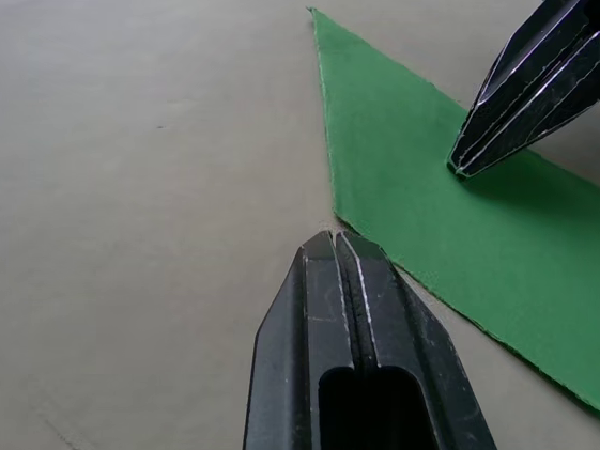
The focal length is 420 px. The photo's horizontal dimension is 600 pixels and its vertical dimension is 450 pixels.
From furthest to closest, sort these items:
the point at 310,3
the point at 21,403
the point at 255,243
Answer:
the point at 310,3, the point at 255,243, the point at 21,403

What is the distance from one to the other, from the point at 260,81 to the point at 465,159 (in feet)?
0.217

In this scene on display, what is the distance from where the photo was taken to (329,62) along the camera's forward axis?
140mm

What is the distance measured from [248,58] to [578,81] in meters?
0.094

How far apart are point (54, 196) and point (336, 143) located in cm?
7.3

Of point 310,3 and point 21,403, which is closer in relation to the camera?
point 21,403

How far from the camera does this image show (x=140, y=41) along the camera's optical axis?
13.1 centimetres

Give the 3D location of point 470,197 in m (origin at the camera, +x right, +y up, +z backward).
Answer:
(0.049, 0.008, -0.120)

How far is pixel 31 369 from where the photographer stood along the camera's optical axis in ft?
0.255

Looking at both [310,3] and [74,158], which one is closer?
[74,158]

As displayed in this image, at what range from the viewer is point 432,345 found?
0.063 meters

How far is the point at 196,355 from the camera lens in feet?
0.276

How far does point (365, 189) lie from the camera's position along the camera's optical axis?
11.3 cm

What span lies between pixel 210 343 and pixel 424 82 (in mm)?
110

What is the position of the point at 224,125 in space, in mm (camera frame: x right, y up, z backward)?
(-21, 28, -117)

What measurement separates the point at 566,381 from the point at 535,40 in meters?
0.087

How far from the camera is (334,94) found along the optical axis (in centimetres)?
13.1

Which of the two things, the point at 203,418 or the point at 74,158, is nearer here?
the point at 203,418

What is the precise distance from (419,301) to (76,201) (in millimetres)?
79

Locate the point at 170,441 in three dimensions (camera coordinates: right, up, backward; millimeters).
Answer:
(-23, -39, -75)

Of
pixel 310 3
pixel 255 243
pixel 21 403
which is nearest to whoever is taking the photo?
pixel 21 403

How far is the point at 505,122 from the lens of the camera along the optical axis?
111 mm

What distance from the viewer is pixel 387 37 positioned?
154 mm
